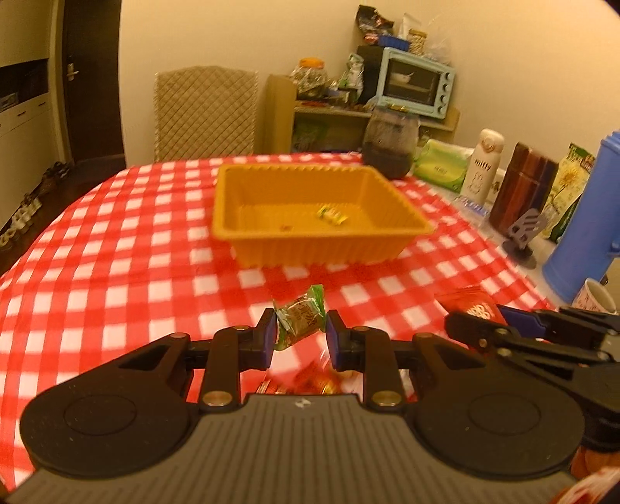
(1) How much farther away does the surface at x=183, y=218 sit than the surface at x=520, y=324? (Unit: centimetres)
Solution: 27.7 cm
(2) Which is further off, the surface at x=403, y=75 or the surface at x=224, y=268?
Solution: the surface at x=403, y=75
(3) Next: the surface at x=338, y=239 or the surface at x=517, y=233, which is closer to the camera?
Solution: the surface at x=338, y=239
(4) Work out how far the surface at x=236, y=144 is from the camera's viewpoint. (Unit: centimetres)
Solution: 116.0 cm
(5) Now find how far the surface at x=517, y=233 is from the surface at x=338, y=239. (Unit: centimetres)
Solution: 37.7 cm
